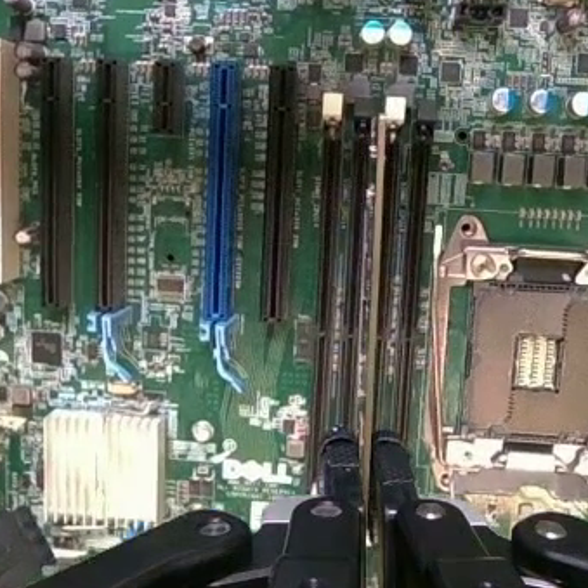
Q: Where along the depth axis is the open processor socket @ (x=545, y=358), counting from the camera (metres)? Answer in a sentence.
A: The distance between the lens and the open processor socket @ (x=545, y=358) is 0.246 m.
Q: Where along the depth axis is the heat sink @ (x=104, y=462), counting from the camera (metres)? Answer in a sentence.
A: The distance between the lens and the heat sink @ (x=104, y=462) is 0.254 m.
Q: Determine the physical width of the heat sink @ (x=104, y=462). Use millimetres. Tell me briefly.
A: The estimated width of the heat sink @ (x=104, y=462) is 45 mm.
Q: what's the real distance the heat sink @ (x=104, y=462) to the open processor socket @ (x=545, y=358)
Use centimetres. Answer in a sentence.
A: A straight line from the heat sink @ (x=104, y=462) to the open processor socket @ (x=545, y=358) would be 16.6 cm long.
